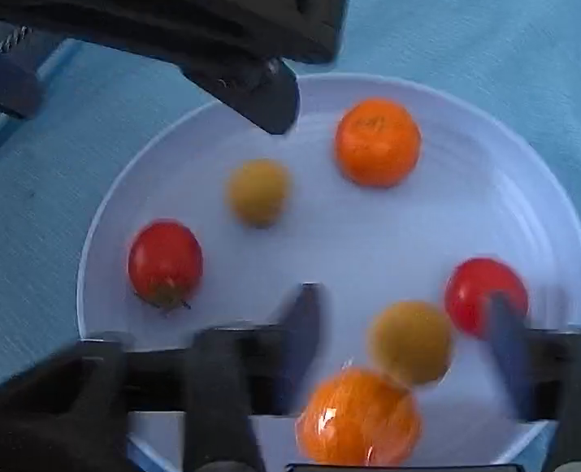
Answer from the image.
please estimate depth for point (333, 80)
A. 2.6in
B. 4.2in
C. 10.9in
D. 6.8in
C.
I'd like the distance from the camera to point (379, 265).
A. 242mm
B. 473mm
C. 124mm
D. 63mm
A.
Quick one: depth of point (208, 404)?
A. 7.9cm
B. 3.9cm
A.
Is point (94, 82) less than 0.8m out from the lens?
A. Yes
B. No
A.
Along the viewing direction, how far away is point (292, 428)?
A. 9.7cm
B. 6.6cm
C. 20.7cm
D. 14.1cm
C.
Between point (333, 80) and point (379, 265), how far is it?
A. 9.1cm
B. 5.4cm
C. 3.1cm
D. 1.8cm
A.
